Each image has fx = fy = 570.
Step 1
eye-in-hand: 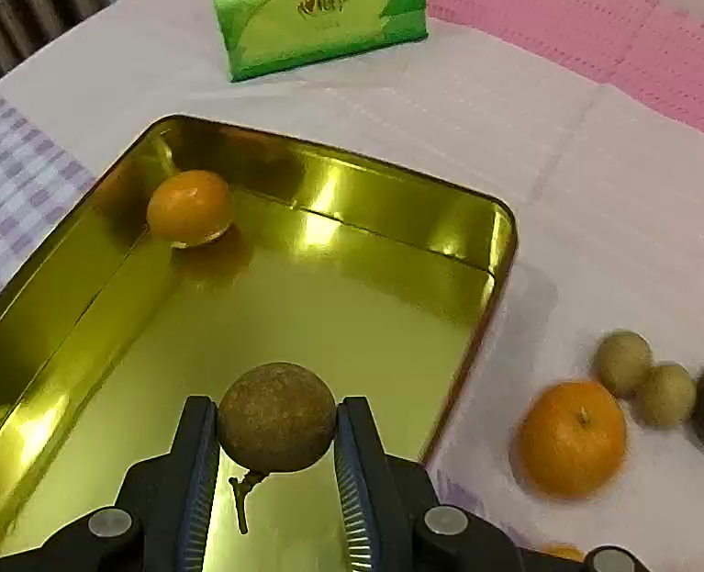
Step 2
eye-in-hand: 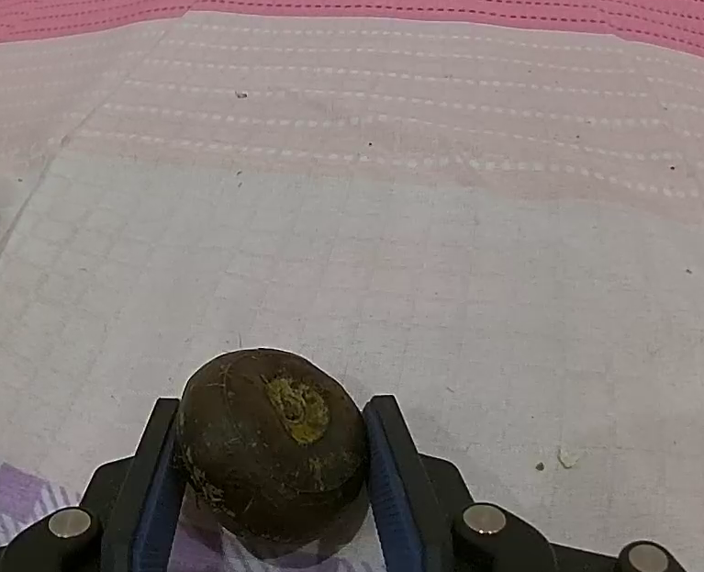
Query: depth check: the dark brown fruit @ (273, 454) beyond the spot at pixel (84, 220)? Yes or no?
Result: No
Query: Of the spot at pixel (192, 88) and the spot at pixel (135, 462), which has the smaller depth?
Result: The spot at pixel (135, 462)
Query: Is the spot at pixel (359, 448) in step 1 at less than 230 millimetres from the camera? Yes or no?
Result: Yes
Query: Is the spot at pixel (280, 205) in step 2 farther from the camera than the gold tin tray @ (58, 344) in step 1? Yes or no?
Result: No
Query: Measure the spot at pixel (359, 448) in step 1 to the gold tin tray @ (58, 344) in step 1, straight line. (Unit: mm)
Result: 194 millimetres
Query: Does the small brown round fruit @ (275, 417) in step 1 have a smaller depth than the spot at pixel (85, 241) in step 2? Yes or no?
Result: Yes
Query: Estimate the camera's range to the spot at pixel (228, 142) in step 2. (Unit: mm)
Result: 201 millimetres
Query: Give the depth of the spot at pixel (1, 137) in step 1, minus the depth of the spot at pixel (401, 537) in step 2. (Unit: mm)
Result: 265 millimetres
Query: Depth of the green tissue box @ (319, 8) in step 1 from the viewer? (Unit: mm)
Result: 313 millimetres
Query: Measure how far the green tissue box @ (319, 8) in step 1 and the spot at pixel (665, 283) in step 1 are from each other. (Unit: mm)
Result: 245 millimetres
